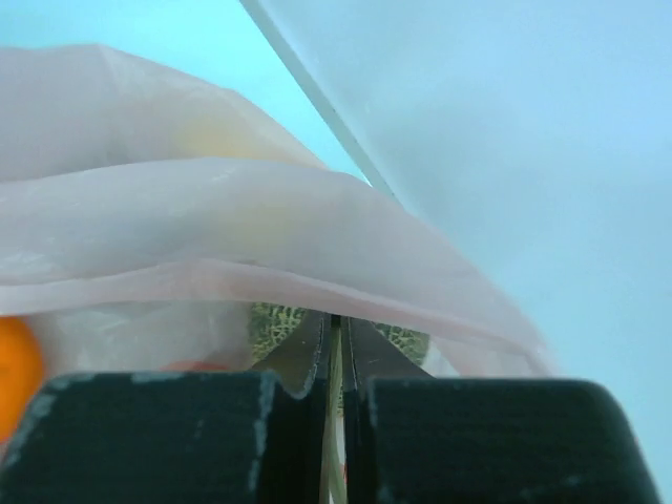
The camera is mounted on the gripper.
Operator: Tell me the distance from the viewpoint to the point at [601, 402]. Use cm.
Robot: 3.3 cm.
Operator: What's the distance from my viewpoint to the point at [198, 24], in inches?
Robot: 14.9 in.
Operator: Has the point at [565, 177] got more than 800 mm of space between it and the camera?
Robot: No.
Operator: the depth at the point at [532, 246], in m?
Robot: 0.382 m.
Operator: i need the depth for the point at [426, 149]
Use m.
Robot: 0.402 m.
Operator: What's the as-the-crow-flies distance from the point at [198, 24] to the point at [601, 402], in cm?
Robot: 43.9 cm.
